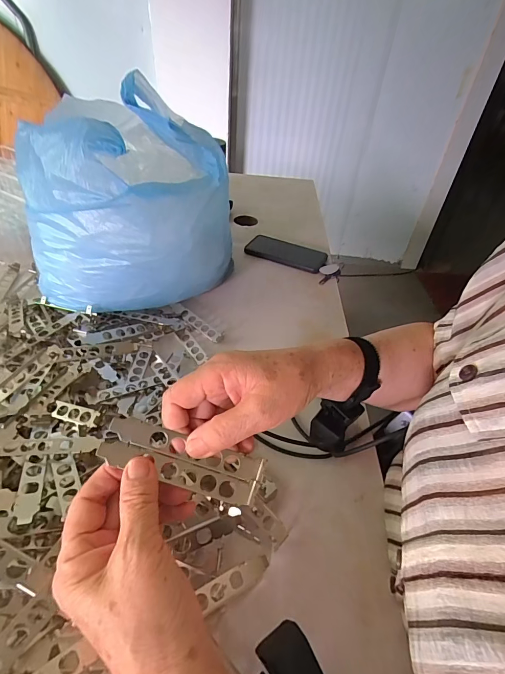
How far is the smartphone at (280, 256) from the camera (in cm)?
73.3
